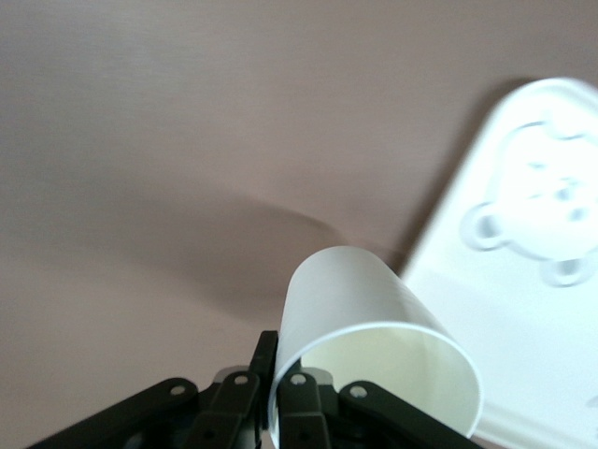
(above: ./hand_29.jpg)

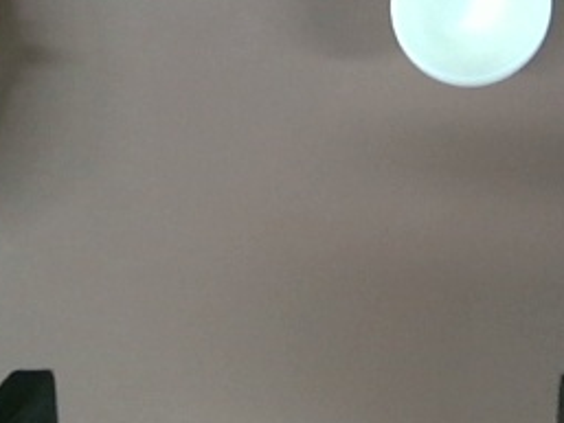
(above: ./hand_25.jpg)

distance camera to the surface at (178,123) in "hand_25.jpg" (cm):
51.4
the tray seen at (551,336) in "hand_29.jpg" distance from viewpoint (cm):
24.4
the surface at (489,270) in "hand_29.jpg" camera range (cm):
22.8
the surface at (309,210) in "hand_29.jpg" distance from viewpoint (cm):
22.3
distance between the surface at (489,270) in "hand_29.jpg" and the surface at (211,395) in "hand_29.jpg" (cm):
18.7
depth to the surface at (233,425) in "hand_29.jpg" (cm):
9.2
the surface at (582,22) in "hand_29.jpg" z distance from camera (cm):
19.7
